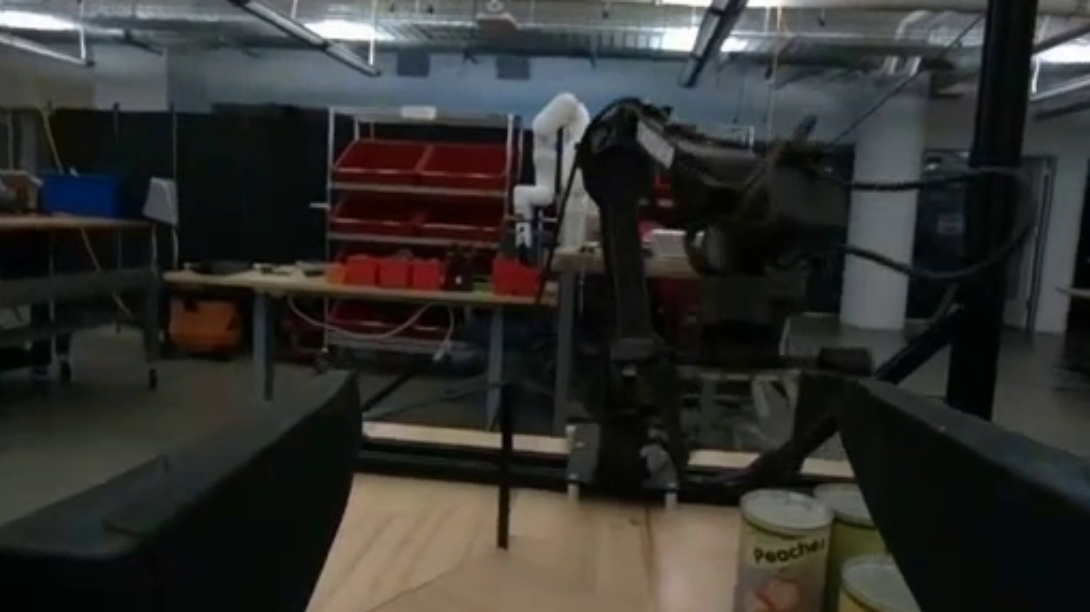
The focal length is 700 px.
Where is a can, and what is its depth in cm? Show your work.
Pixel: (786, 521)
Endpoints: (738, 568), (826, 575)
Size in pixels = √((826 - 738)² + (575 - 568)²) = 88 px
Actual size ≈ 6.3 cm
Distance from the camera = focal length · actual size / size in pixels = 700 · 6.3 / 88 = 50.1 cm
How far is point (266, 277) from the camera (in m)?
3.366
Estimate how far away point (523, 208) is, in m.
2.943
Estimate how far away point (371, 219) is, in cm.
391.8
